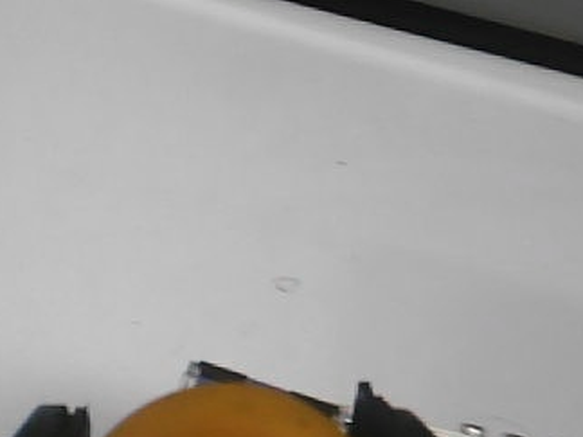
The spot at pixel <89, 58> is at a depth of 34.2 cm.
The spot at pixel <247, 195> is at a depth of 33.9 cm.
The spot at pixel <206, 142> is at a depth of 34.2 cm.
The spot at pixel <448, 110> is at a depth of 36.4 cm.
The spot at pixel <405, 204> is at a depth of 35.0 cm.
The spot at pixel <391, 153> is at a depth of 35.5 cm.
